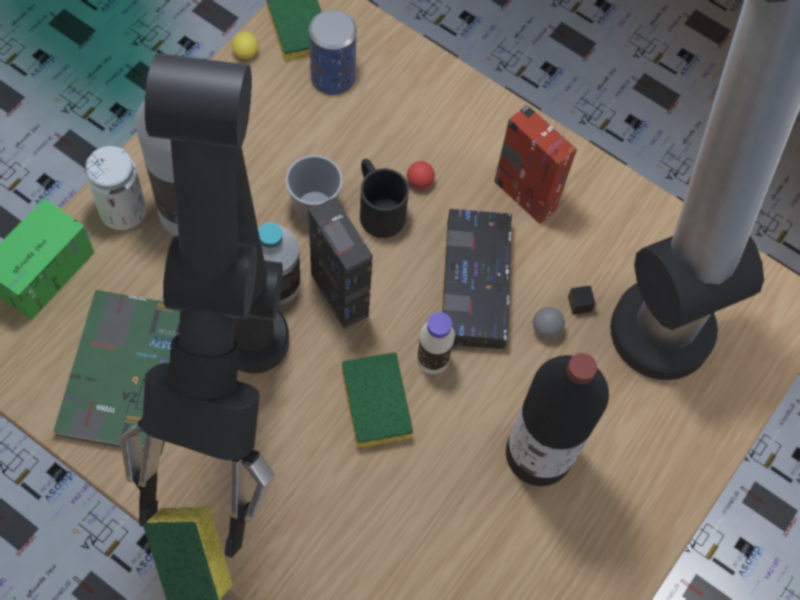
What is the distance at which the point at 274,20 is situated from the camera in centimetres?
184.4

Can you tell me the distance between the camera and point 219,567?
51.47 inches

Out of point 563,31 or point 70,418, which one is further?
point 563,31

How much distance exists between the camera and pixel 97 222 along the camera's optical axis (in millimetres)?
1721

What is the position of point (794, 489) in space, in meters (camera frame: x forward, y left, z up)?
(2.519, -0.796, -0.382)

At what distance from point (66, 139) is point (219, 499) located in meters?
1.439

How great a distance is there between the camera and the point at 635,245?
174.8cm

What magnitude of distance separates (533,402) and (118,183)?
613mm

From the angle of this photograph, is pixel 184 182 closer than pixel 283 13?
Yes

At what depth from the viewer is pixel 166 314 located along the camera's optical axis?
165.2 centimetres

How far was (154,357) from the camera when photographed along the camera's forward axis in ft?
5.334

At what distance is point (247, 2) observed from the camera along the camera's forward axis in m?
2.947

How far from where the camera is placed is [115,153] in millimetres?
1624

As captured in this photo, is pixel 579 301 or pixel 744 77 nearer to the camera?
pixel 744 77

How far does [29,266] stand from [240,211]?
50.0cm

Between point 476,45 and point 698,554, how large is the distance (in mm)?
1262

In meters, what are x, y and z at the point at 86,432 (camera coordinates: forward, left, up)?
(1.580, 0.397, -0.168)
